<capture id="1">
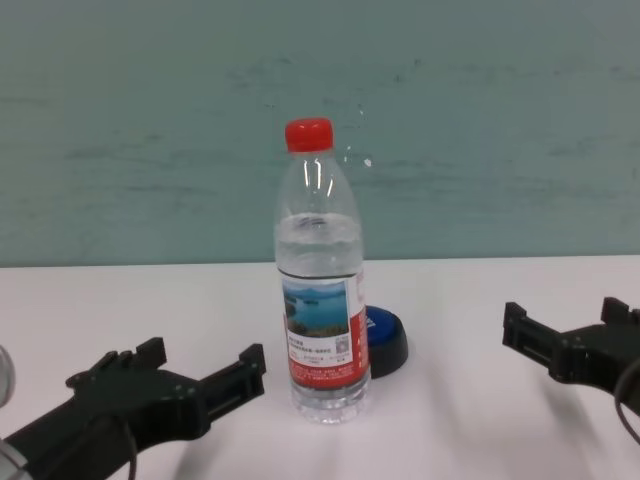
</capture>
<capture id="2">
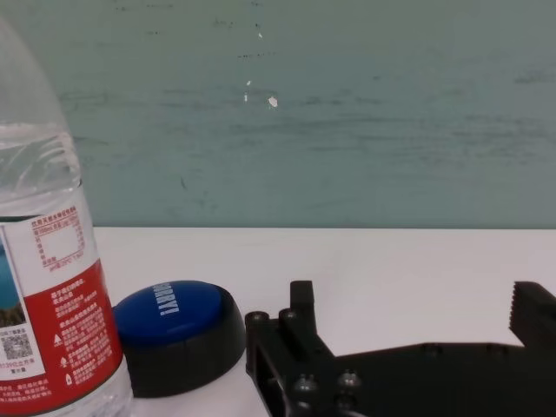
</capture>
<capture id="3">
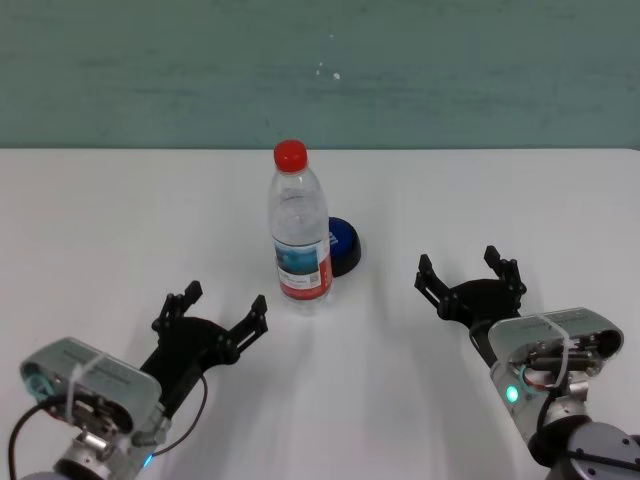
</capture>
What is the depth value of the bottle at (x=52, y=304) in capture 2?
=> Looking through the camera, the bottle at (x=52, y=304) in capture 2 is about 21.5 cm away.
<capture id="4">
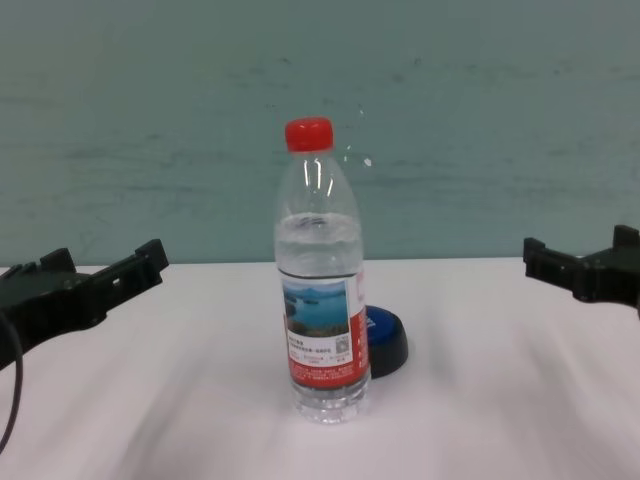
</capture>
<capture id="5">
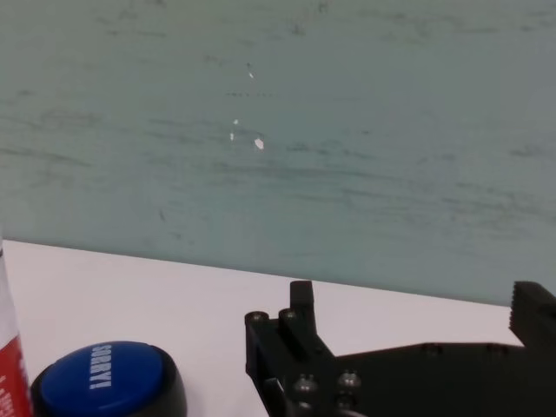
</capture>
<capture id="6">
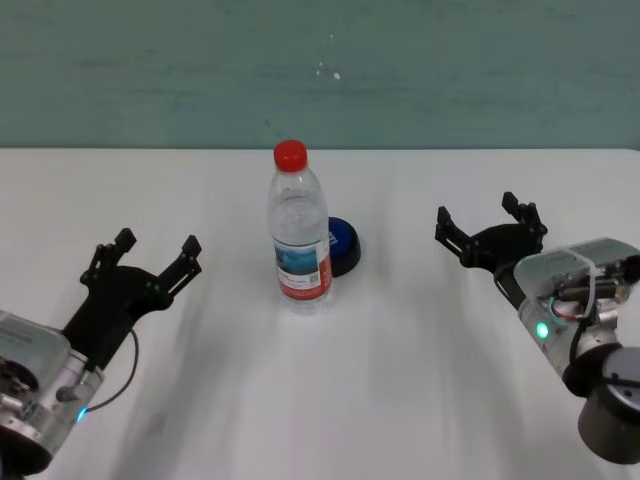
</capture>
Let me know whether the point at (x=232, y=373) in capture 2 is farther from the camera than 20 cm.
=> yes
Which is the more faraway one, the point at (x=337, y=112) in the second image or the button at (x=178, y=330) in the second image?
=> For the point at (x=337, y=112) in the second image versus the button at (x=178, y=330) in the second image, the deeper object is the point at (x=337, y=112) in the second image.
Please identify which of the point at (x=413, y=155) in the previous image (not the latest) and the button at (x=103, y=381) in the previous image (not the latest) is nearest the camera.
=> For the point at (x=413, y=155) in the previous image (not the latest) versus the button at (x=103, y=381) in the previous image (not the latest), closer to the camera is the button at (x=103, y=381) in the previous image (not the latest).
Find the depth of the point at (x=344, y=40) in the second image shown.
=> Looking through the camera, the point at (x=344, y=40) in the second image shown is about 44.8 cm away.
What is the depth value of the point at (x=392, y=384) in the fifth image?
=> The distance from the camera to the point at (x=392, y=384) in the fifth image is 10.9 cm.
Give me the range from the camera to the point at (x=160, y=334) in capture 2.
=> The point at (x=160, y=334) in capture 2 is at a depth of 28.3 cm.
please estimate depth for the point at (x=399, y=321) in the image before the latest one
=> The distance between the camera and the point at (x=399, y=321) in the image before the latest one comes out to 41.3 cm.
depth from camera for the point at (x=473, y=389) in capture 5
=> The image puts the point at (x=473, y=389) in capture 5 at a depth of 10.8 cm.
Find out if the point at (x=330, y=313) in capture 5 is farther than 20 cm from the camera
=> yes
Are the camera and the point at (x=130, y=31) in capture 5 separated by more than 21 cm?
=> yes
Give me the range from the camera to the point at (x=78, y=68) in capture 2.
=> Seen from the camera, the point at (x=78, y=68) in capture 2 lies at a depth of 52.6 cm.
